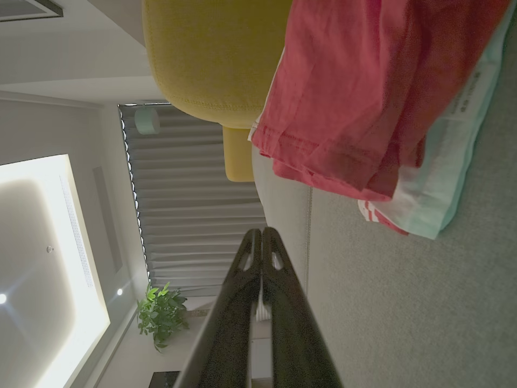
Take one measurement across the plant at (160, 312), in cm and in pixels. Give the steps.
True size ≈ 67.2 cm
Opposite edges: (140, 331), (180, 296)
Apparent size = √((180 - 140)² + (331 - 296)²) = 53 px
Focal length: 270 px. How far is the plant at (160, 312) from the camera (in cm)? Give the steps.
Depth = focal length × true size / apparent size = 270 × 67.2 / 53 = 342.3 cm
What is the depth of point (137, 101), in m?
3.278
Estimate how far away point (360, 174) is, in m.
0.130
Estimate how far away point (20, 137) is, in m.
2.257
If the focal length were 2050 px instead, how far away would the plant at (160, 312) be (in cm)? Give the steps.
Depth = focal length × true size / apparent size = 2050 × 67.2 / 53 = 2599.2 cm
